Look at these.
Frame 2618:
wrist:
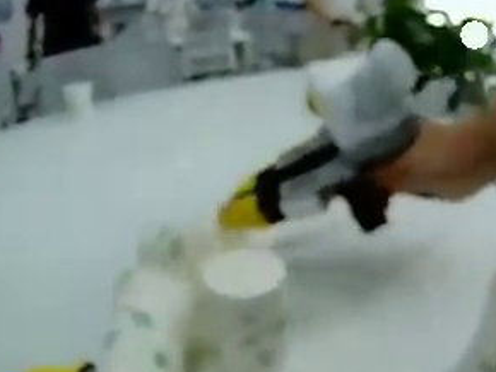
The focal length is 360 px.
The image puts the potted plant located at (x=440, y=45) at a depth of 695 millimetres.
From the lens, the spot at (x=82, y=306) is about 302 millimetres away.
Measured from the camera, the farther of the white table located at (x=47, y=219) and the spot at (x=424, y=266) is the white table located at (x=47, y=219).
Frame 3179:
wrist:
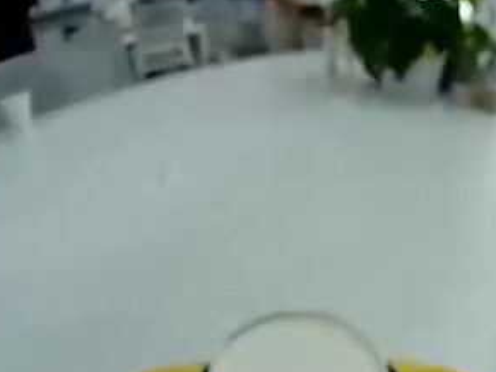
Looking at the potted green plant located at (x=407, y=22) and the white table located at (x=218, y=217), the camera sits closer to the white table.
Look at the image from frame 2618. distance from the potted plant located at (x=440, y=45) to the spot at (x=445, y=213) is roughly 479 millimetres
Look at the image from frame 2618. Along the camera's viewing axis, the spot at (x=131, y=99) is 1028 millimetres out.
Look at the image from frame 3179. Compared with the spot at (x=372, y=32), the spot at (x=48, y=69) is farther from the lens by 126 millimetres.
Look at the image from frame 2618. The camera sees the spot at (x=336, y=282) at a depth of 326 millimetres.
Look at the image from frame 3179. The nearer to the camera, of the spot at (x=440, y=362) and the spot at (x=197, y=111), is the spot at (x=440, y=362).
